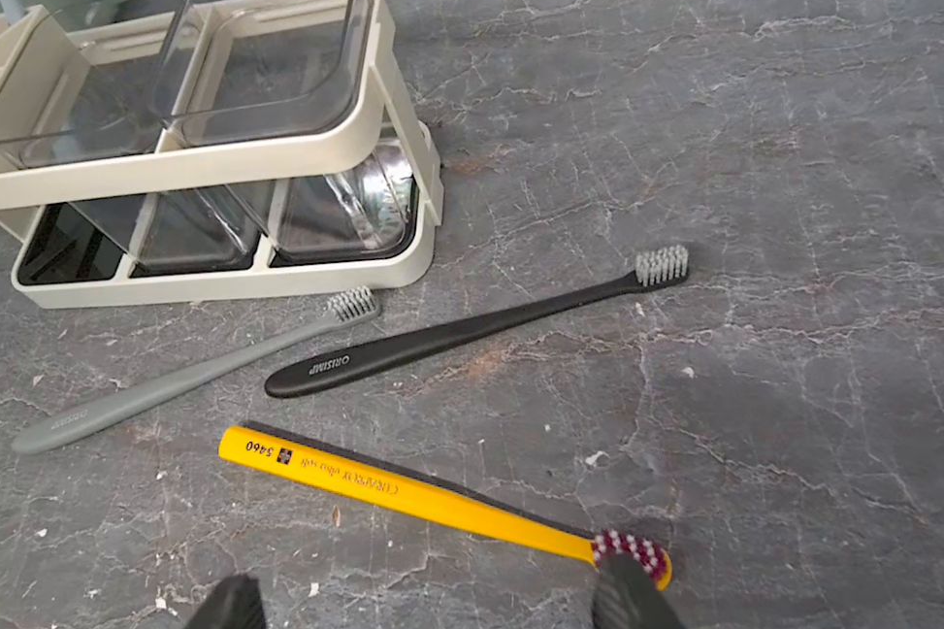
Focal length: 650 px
Is the yellow toothbrush near (389, 491) rightward of where the gripper currently is? Return a boolean. -> False
Is the toothbrush holder near (145, 176) rightward of where the gripper currently is? Return a boolean. -> False
How far does the arm still need to advance before the fingertips are even with the yellow toothbrush near (389, 491)? (in inches) -> 4.9
